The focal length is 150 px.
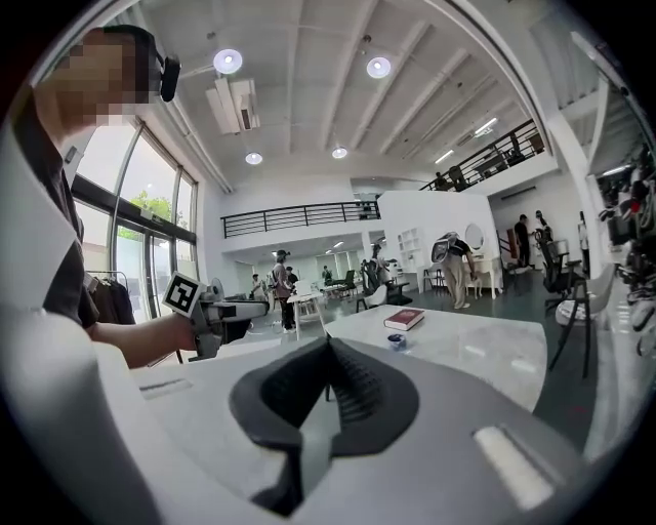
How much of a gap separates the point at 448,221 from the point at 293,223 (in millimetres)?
4968

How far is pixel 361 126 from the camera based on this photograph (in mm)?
4914

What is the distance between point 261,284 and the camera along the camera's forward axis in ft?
19.341

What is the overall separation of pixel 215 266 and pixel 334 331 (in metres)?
4.893

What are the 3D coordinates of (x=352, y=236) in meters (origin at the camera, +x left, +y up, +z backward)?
(-0.945, 1.047, -6.331)

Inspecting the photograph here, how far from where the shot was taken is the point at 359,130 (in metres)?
5.119

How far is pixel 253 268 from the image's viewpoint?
23.926 ft

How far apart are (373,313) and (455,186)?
6.012 meters

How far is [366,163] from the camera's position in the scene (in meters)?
6.481

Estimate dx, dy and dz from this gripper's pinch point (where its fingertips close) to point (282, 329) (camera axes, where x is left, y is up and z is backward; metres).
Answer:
(1.050, -1.483, -3.132)

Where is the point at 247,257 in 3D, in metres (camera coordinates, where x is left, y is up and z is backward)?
(3.622, 0.161, -6.381)

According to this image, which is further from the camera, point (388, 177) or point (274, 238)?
point (388, 177)

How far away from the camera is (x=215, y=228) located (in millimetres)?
4493

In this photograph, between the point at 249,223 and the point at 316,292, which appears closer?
the point at 316,292

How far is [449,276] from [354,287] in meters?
2.932

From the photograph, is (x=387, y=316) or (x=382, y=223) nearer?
(x=387, y=316)

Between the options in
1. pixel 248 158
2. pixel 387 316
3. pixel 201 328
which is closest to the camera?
pixel 201 328

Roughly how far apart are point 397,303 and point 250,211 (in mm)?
5645

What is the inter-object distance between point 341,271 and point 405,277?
3874 millimetres

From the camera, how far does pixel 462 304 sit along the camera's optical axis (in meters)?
2.280

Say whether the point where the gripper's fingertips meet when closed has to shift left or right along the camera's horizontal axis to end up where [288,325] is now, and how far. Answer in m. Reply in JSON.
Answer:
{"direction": "left", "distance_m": 0.821}

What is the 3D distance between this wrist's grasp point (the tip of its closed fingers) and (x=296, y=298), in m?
2.557

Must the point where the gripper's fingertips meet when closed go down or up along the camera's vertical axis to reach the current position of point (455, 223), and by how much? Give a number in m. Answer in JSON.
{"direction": "up", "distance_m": 1.000}

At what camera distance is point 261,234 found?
5290 mm

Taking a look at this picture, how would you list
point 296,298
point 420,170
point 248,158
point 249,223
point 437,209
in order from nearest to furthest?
point 296,298, point 437,209, point 248,158, point 249,223, point 420,170

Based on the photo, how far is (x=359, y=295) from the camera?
5593 millimetres

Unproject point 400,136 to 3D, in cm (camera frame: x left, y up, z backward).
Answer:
(-316.1, 556.3, -543.3)
